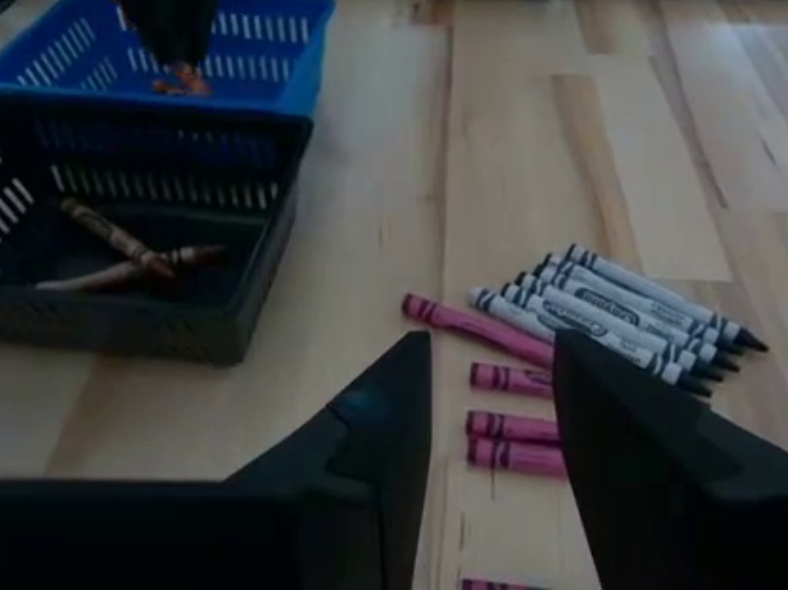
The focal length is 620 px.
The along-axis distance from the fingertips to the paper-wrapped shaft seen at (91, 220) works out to 17.3 cm.
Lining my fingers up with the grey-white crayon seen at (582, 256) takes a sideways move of 5.8 cm right.
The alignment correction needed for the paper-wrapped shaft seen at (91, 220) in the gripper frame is 16.8 cm left and 3.0 cm down.
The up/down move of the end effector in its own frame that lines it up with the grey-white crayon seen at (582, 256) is 4.4 cm down.
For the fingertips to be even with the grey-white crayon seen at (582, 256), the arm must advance 16.6 cm.
